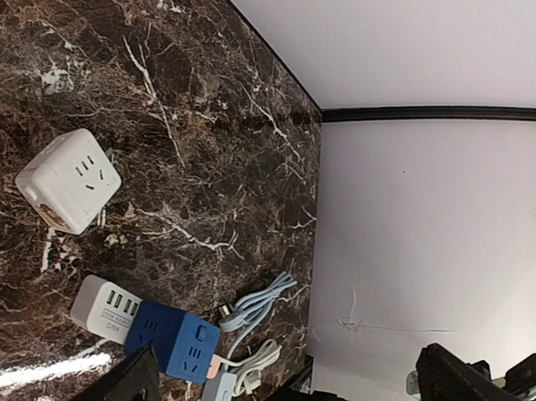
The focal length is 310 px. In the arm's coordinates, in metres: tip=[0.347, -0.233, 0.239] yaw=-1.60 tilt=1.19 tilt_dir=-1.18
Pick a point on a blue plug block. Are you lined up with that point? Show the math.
Blue plug block: at (184, 341)
Going straight down, the gripper lands at: (26, 272)
Error right in the picture ≈ 0.094 m
Error up in the picture ≈ -0.065 m
Picture right, in the arm's axes = (cos(yaw), sin(yaw)) = (cos(-1.60), sin(-1.60)) = (-0.029, -1.000)
Picture up, in the arm's axes = (-sin(yaw), cos(yaw)) = (1.000, -0.029)
Move = error right × picture right + error up × picture up = 0.094 × (-0.029, -1.000) + (-0.065) × (1.000, -0.029) = (-0.068, -0.092) m
Target = tip + move = (0.347, -0.233) + (-0.068, -0.092) = (0.279, -0.325) m
Distance to move = √((-0.068)² + (-0.092)²) = 0.114 m
Lined up (within 0.02 m)? 0.114 ≥ 0.02, so no
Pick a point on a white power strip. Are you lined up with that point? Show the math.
White power strip: at (216, 397)
Going straight down, the gripper lands at: (26, 272)
Error right in the picture ≈ 0.211 m
Error up in the picture ≈ -0.226 m
Picture right, in the arm's axes = (cos(yaw), sin(yaw)) = (cos(-1.60), sin(-1.60)) = (-0.029, -1.000)
Picture up, in the arm's axes = (-sin(yaw), cos(yaw)) = (1.000, -0.029)
Move = error right × picture right + error up × picture up = 0.211 × (-0.029, -1.000) + (-0.226) × (1.000, -0.029) = (-0.232, -0.204) m
Target = tip + move = (0.347, -0.233) + (-0.232, -0.204) = (0.115, -0.437) m
Distance to move = √((-0.232)² + (-0.204)²) = 0.309 m
Lined up (within 0.02 m)? 0.309 ≥ 0.02, so no
